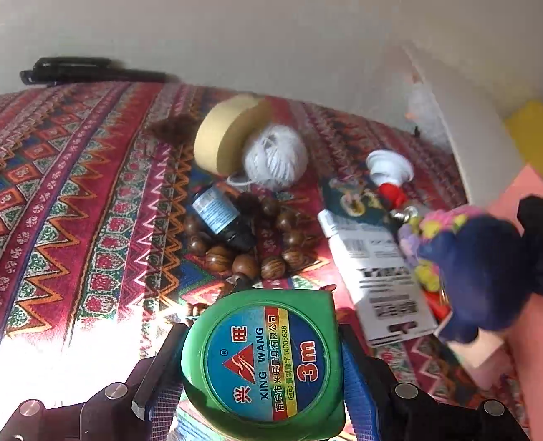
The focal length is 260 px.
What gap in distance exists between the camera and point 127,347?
0.130 m

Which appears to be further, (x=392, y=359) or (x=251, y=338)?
(x=392, y=359)

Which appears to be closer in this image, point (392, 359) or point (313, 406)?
point (313, 406)

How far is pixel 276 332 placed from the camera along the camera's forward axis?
0.303ft

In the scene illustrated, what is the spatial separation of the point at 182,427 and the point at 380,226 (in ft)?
0.860

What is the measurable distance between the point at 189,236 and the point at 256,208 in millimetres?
71

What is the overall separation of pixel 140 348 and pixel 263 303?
9.6cm

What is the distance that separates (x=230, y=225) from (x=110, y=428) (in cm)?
16.4

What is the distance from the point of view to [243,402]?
0.253 feet

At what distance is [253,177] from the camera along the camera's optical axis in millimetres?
272

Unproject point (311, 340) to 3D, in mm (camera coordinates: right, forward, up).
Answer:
(16, 92, -45)

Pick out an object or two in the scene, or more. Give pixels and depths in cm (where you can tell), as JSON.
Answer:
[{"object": "green packet", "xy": [353, 199]}, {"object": "tape roll", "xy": [223, 132]}, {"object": "white card pack", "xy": [382, 283]}, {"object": "white cap", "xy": [388, 165]}, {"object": "blue bottle", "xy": [219, 215], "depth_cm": 19.8}, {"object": "red patterned cloth", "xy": [36, 215], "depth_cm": 17.5}]

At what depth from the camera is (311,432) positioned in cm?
7.2

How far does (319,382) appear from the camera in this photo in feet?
0.272

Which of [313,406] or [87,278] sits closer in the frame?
[313,406]

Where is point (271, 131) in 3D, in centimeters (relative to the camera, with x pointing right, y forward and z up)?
(0.1, 27.7, 9.7)

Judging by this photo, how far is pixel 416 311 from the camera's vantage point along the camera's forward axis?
8.08 inches

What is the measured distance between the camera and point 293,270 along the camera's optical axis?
0.209m
